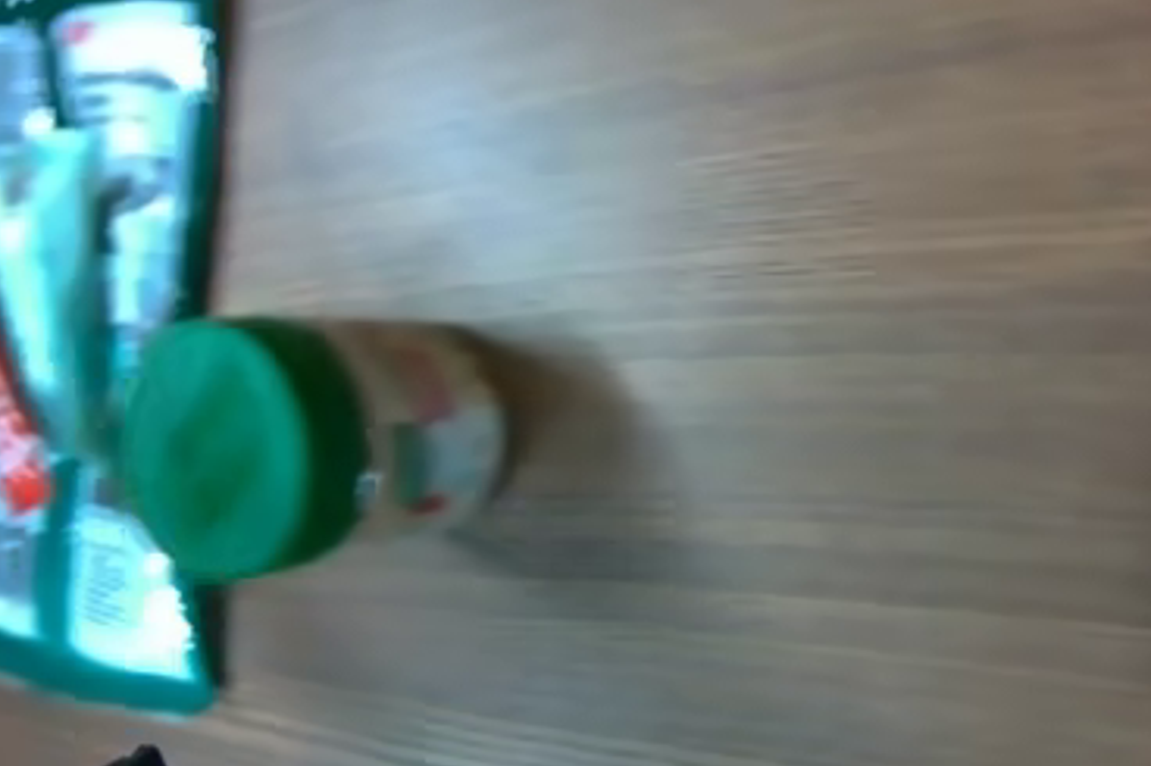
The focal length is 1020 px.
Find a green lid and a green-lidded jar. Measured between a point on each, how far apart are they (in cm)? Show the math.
Green lid: pixel (242, 429), depth ≈ 24.1 cm
Green-lidded jar: pixel (311, 429), depth ≈ 23.6 cm
Offset in the image plane ≈ 1.8 cm
Depth offset = 24.1 − 23.6 = 0.5 cm
Distance = √(offset in the image plane² + depth offset²) = √(1.8² + 0.5²) = 1.9 cm
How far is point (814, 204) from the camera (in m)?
0.261
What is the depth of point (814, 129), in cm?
25.9
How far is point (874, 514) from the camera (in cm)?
26.2
